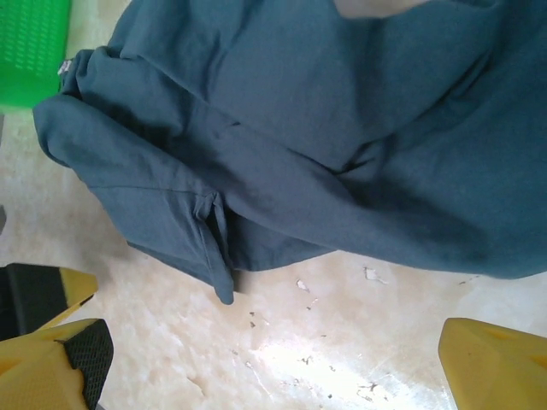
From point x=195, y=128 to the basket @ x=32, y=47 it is 29.6 cm.
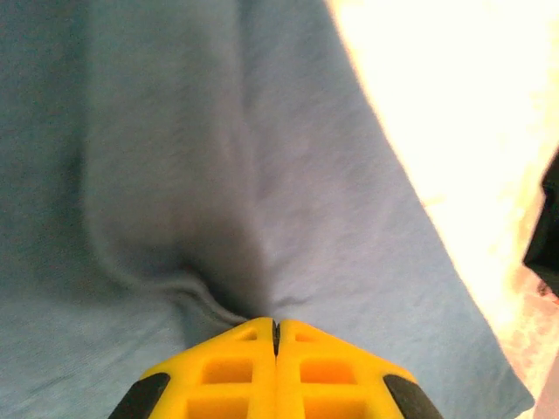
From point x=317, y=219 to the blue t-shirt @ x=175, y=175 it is 6.0 cm.
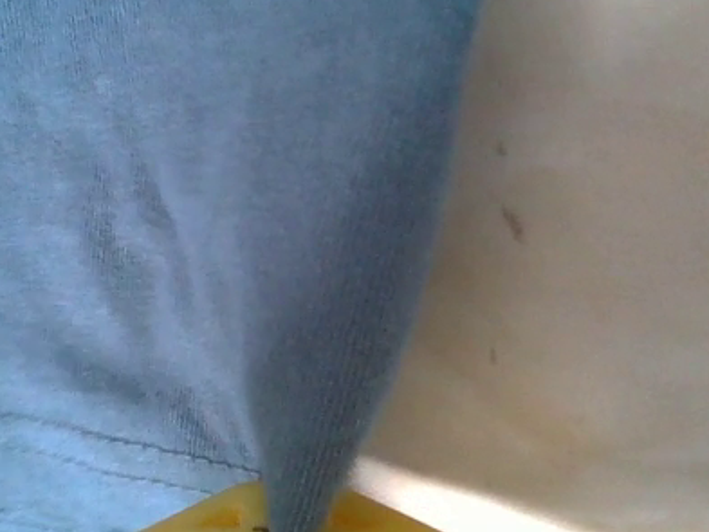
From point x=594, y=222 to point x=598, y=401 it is 2.3 cm.
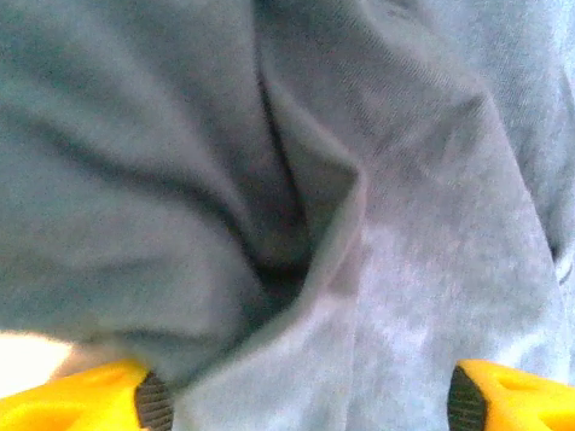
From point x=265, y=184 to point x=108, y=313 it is 4.4 cm.
